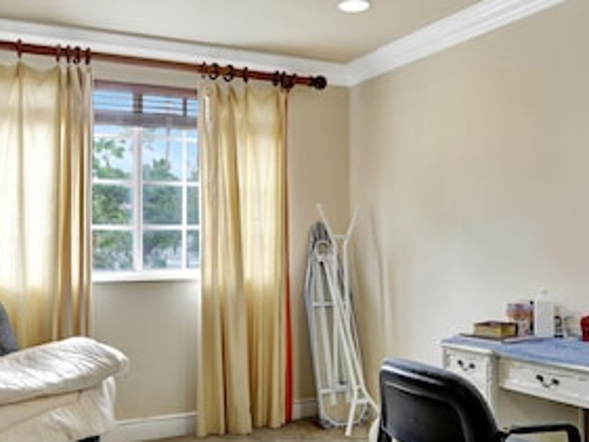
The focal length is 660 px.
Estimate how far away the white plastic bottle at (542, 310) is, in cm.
293.9
